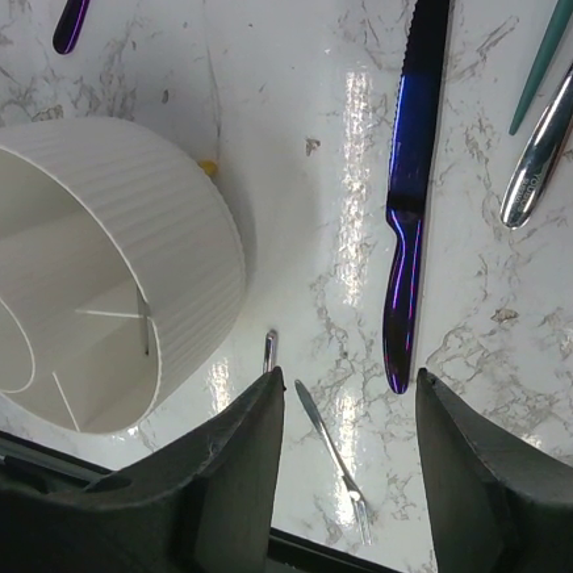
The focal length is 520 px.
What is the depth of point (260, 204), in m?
0.28
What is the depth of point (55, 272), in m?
0.22
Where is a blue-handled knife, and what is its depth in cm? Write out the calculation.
Pixel: (417, 113)
Endpoints: (388, 191), (426, 195)
Size in pixels = √((426 − 388)² + (195 − 191)²) = 38 px
Actual size ≈ 1.8 cm
Depth = focal length × actual size / size in pixels = 520 × 1.8 / 38 = 24.6 cm
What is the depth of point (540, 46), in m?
0.20
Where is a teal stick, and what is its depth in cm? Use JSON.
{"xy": [548, 51], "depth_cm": 19.7}
